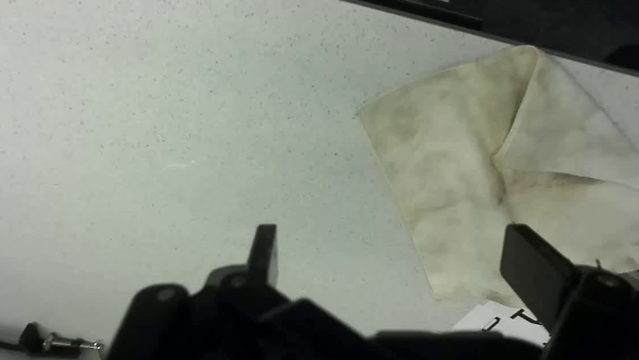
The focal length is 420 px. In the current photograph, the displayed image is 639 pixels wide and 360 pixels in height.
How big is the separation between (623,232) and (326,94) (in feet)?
1.140

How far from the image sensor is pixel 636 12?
3.597 ft

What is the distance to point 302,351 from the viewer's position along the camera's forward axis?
0.275ft

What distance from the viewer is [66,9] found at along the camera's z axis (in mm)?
391

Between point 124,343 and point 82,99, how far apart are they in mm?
425

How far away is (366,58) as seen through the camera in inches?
15.38

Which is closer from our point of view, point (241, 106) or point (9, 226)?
point (241, 106)

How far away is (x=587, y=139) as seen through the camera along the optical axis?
1.309 ft

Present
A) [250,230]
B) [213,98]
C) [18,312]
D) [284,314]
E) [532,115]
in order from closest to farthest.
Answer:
[284,314] < [532,115] < [213,98] < [250,230] < [18,312]

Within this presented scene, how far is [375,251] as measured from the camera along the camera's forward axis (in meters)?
0.511

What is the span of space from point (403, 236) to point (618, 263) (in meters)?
0.236

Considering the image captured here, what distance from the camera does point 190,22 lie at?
0.387 m

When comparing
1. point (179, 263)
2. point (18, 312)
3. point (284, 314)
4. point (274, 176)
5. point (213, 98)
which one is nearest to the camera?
point (284, 314)

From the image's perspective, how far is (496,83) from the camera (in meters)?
0.378

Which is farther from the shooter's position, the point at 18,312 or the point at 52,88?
the point at 18,312

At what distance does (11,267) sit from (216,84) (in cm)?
44.0

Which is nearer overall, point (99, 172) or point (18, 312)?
point (99, 172)

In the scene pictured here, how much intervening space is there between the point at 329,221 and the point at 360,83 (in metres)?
0.170

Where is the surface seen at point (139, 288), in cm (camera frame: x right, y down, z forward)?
(-25.7, 15.4, 58.6)

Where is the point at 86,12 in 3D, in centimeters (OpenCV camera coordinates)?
(-22.0, -15.8, 39.1)

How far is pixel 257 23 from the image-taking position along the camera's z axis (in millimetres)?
383

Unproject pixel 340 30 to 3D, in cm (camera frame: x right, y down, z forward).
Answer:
(1.9, -13.5, 37.9)

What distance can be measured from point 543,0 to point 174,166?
1070 mm
